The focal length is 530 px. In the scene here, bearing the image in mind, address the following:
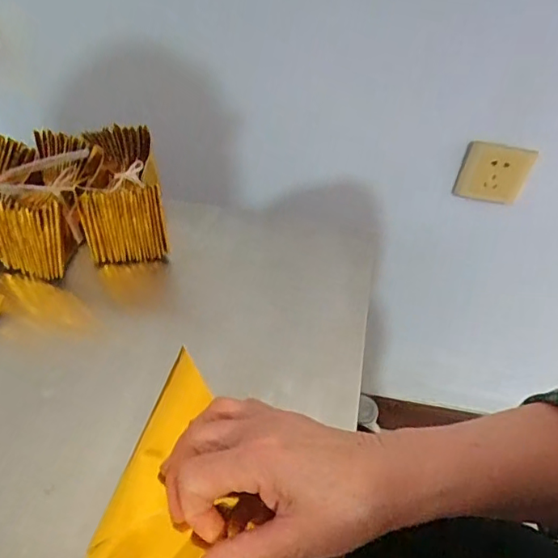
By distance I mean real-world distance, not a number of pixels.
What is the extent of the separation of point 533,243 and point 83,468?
70.2 cm

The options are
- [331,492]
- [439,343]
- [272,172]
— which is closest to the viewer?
[331,492]

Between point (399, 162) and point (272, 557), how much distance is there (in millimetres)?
567

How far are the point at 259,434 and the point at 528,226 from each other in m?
0.634

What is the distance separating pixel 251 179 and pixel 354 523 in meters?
0.651

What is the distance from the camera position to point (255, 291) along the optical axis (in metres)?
0.454

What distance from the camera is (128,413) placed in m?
0.362

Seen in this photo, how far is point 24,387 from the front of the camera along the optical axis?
376 mm

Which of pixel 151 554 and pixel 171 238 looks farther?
pixel 171 238

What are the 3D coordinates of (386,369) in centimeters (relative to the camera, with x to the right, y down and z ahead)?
(20.5, 17.2, 100.9)

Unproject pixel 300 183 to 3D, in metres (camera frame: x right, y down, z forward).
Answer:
(0.033, -0.149, 0.824)

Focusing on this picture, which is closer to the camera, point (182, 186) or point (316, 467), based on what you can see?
point (316, 467)

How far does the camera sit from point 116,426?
356 mm

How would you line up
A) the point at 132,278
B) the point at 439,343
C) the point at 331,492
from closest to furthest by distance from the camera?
the point at 331,492, the point at 132,278, the point at 439,343

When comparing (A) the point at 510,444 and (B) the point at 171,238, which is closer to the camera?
(A) the point at 510,444

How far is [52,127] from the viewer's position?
0.816 meters

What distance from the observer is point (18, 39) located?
27.89 inches

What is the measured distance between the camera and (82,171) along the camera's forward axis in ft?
1.488

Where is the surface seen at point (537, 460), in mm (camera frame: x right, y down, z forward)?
(146, 102, 298)

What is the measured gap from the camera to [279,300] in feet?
1.460

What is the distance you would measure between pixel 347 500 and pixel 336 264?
0.230m

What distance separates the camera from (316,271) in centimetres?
45.7

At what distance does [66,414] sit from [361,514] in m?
0.211
